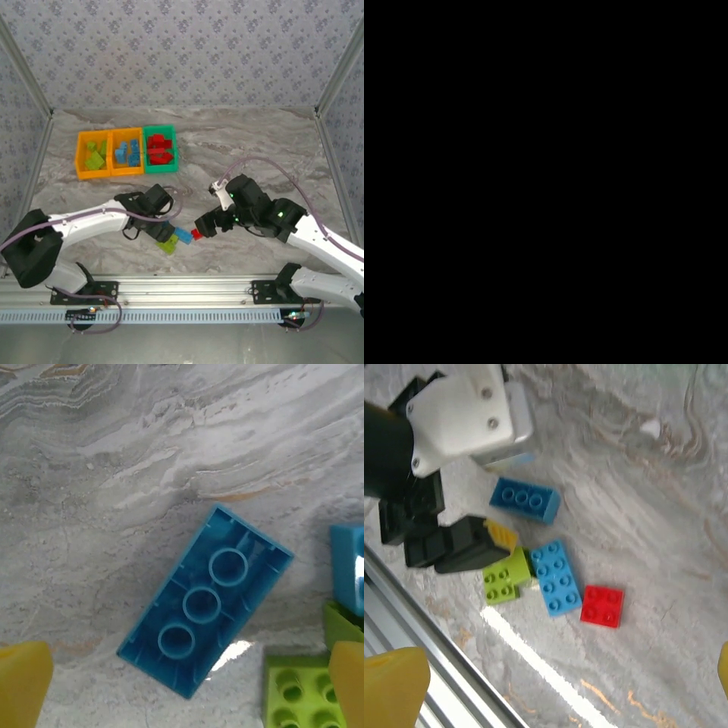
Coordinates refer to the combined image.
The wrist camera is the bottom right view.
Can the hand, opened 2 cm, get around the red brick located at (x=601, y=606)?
Nope.
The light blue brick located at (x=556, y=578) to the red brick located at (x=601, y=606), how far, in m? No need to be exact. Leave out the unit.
0.05
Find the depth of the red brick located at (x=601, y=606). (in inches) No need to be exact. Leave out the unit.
10
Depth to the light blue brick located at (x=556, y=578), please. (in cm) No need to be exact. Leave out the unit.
26
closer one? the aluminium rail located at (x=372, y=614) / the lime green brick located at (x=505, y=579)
lime green brick
